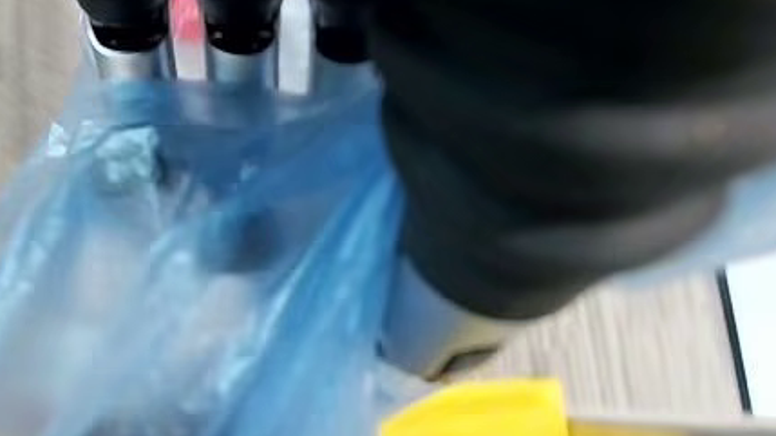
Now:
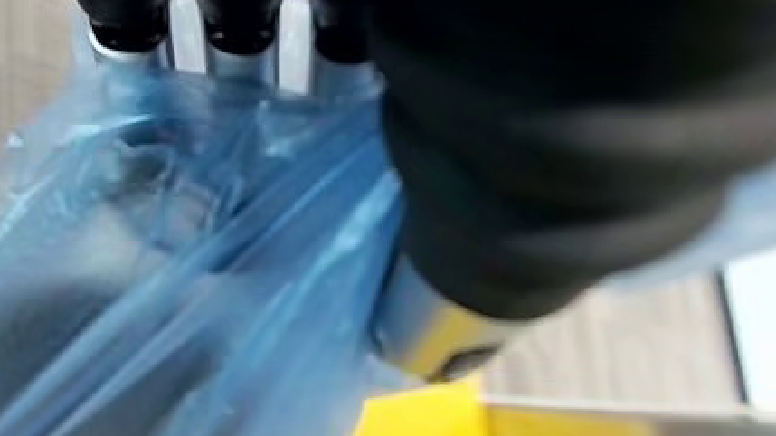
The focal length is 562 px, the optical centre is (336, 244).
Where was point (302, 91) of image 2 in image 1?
moved
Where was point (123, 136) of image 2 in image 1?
hidden
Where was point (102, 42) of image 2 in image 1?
on the gripper
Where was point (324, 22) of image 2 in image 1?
on the gripper
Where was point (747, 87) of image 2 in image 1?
on the gripper
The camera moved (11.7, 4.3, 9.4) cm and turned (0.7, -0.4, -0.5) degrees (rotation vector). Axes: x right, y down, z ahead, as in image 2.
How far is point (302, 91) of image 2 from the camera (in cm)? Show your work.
In image 1: it moved, so can't triangulate
Estimated depth ≈ 12.3 cm
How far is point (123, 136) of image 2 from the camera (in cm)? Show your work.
In image 1: hidden, so can't triangulate
Estimated depth ≈ 11.7 cm
